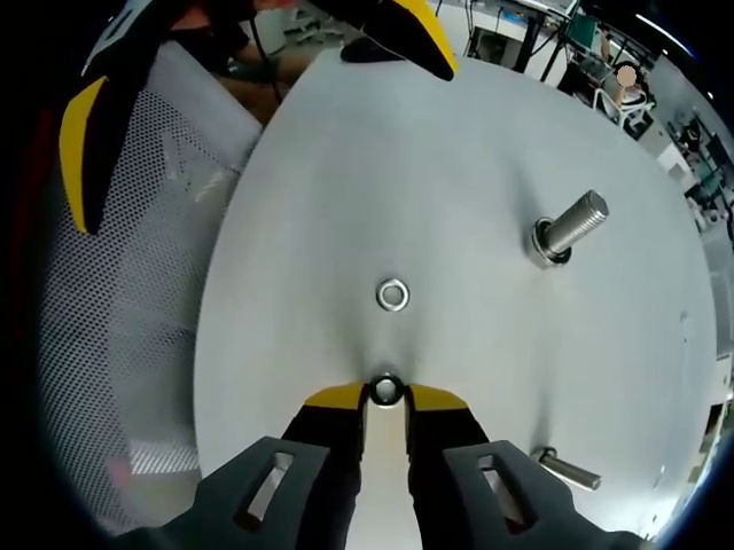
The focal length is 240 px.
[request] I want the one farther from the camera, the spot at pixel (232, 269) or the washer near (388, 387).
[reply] spot at pixel (232, 269)
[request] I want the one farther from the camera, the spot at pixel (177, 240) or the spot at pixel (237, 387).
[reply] spot at pixel (177, 240)
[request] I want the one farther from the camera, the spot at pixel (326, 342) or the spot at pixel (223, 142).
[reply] spot at pixel (223, 142)
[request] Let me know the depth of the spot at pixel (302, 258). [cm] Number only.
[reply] 14.4
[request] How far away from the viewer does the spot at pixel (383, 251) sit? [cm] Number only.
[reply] 14.5
